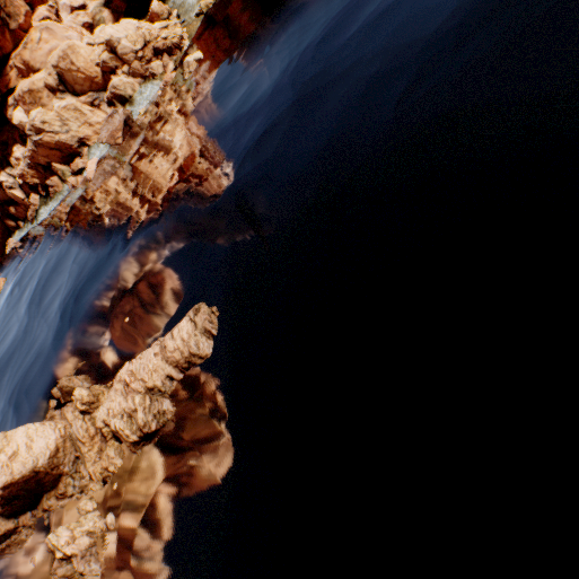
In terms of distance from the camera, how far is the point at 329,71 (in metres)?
15.2

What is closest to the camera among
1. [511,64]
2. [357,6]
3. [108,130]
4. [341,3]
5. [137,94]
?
[511,64]

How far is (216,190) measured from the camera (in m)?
17.1

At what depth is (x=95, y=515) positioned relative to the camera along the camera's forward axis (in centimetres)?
1218

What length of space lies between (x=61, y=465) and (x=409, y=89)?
18289mm

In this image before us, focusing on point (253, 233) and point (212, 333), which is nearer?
point (212, 333)

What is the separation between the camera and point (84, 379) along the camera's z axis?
54.6ft

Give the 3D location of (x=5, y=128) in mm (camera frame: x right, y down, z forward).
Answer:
(-37391, -21313, 46074)

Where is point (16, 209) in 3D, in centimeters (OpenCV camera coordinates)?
(-3681, -1092, 4790)

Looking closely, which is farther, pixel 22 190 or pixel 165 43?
pixel 22 190

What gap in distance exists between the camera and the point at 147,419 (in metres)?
11.9

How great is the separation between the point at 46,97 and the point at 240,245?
39961mm

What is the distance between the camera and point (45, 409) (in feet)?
61.0

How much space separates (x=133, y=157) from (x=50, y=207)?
21.3m

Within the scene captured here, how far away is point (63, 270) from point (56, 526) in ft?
65.5

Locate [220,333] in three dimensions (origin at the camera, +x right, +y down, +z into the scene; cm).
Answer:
(-231, 143, 1218)

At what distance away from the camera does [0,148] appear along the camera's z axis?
4654 centimetres

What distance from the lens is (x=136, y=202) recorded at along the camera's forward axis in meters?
24.1

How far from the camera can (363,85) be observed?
13.1 meters

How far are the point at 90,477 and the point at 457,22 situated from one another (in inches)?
782

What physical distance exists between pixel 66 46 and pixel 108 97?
6.03 metres

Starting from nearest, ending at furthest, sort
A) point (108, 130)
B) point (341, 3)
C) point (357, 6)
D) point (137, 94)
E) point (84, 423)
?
point (84, 423) < point (357, 6) < point (341, 3) < point (108, 130) < point (137, 94)
